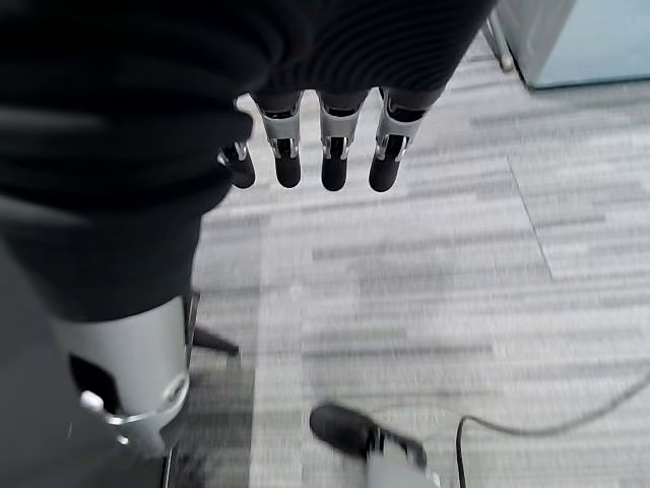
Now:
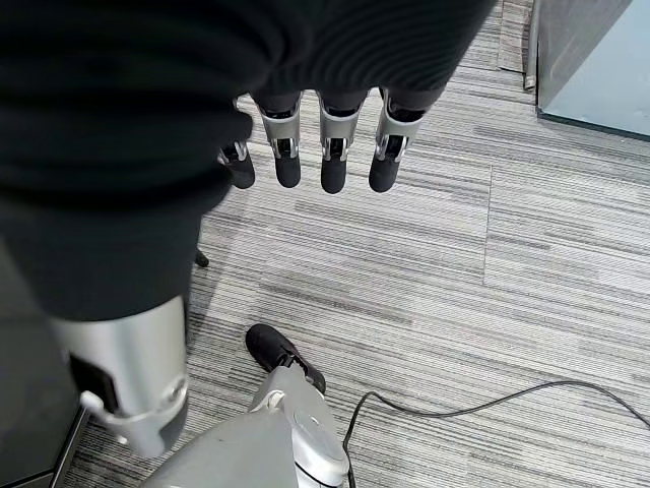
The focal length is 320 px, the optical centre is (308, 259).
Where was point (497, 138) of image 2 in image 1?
[497, 124]
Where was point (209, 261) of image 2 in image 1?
[239, 347]
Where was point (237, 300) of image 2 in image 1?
[283, 382]
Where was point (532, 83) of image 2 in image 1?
[510, 63]
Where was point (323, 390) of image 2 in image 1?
[425, 465]
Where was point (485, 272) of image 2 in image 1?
[550, 266]
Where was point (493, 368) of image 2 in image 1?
[605, 374]
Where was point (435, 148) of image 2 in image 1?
[438, 153]
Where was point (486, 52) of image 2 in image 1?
hidden
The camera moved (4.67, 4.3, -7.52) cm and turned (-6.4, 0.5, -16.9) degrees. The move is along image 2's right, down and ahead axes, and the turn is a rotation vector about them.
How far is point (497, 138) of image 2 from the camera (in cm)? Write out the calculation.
Same point in image 1: (497, 124)
Lens distortion: small
Without the rotation = (497, 124) rotated by (6.4, -0.5, 16.9) degrees = (539, 146)
Disparity in x = 539 − 497 = 42 px
Pixels from centre = 539 − 308 = 231 px
Depth = (focal length × move right − pixels from centre × move ahead) / disparity = (320 × 4.67 − 231 × (-7.52)) / 42 = (1494.4 − (-1737.12)) / 42 = 3231.52 / 42 = 76.9 cm
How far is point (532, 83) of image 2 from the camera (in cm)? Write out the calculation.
Same point in image 1: (510, 63)
Lens distortion: small
Without the rotation = (510, 63) rotated by (6.4, -0.5, 16.9) degrees = (576, 86)
Disparity in x = 576 − 532 = 44 px
Pixels from centre = 576 − 308 = 268 px
Depth = (focal length × move right − pixels from centre × move ahead) / disparity = (320 × 4.67 − 268 × (-7.52)) / 44 = (1494.4 − (-2015.36)) / 44 = 3509.76 / 44 = 79.8 cm
